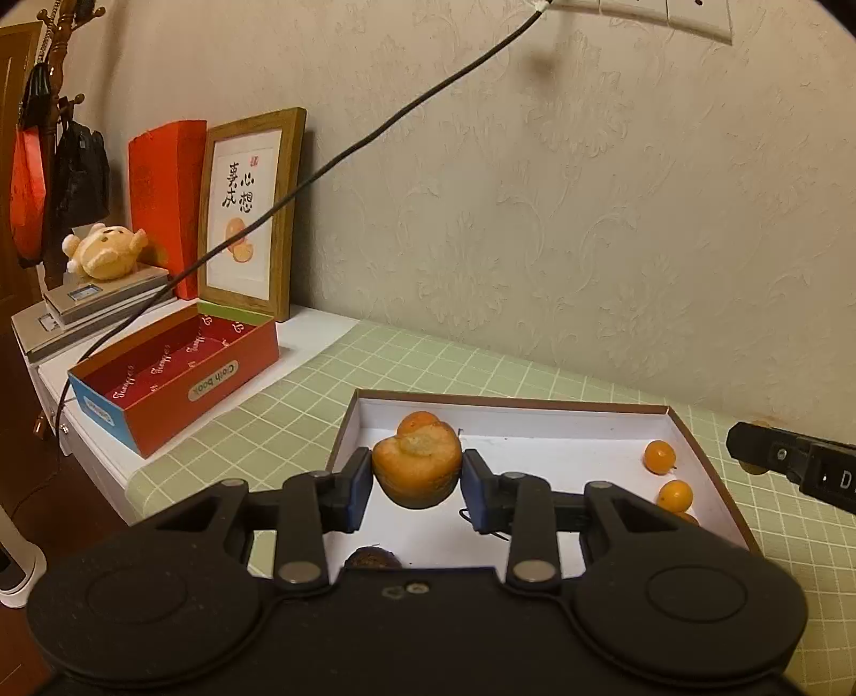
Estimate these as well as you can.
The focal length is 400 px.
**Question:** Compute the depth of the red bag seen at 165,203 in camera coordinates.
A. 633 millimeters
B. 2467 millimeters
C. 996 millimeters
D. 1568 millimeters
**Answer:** A

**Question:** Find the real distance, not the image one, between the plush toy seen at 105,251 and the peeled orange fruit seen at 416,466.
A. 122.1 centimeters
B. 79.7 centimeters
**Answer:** B

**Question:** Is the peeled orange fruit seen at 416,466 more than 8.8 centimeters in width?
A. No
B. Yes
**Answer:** A

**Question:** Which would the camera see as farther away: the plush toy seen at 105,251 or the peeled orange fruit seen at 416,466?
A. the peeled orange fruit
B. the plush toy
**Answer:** B

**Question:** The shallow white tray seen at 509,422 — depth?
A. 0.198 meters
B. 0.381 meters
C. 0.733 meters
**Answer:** B

